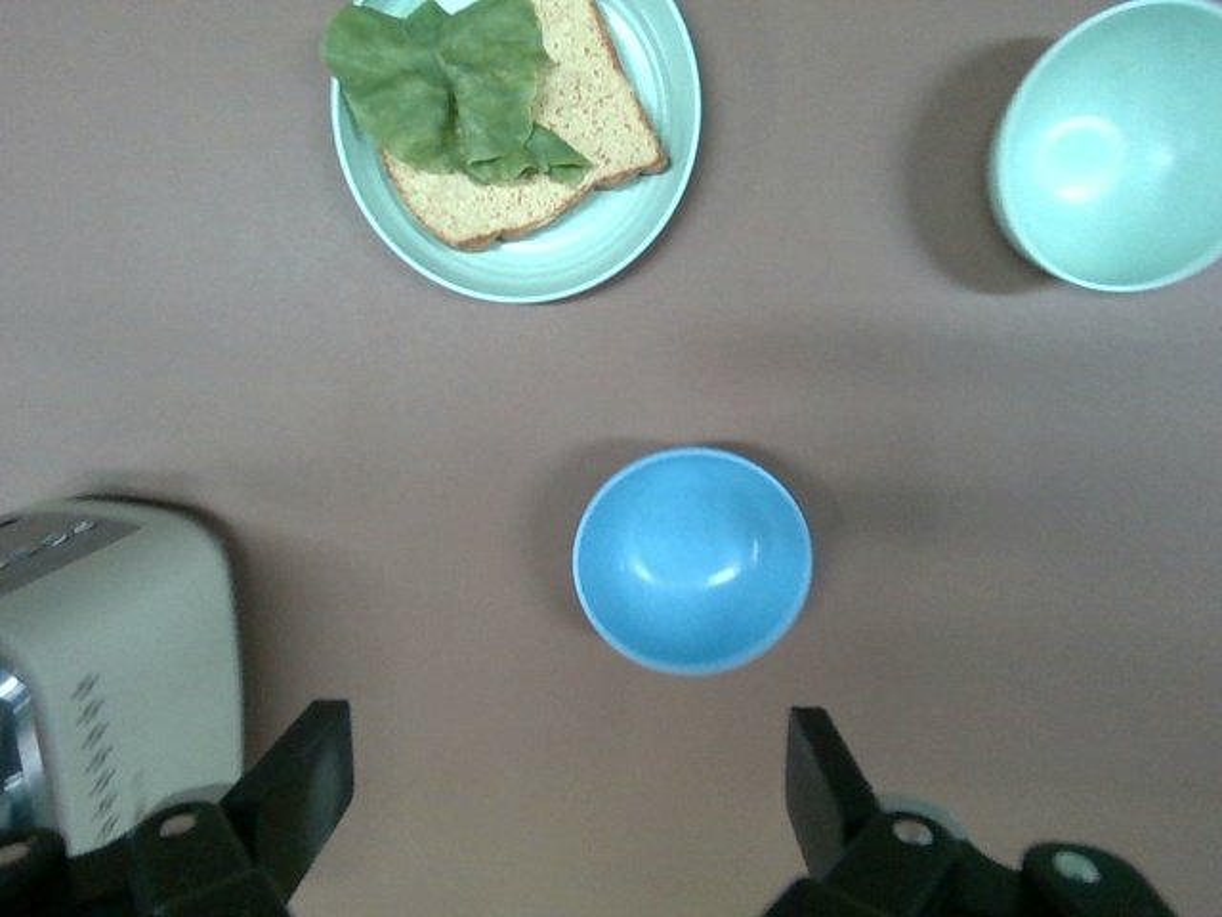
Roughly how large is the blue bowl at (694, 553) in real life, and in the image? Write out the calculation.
True span ~ 13.8 cm
Edge pixels: (573, 560), (812, 560)
Apparent span = 812 - 573 = 239 px
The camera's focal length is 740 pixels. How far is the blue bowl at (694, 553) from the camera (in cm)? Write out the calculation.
Distance = focal length * true span / apparent span = 740 * 13.8 / 239 = 42.7 cm
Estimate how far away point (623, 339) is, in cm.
44.8
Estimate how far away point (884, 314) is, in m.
0.437
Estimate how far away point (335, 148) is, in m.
0.428
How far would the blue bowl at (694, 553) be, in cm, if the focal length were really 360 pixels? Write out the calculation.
Distance = focal length * true span / apparent span = 360 * 13.8 / 239 = 20.8 cm
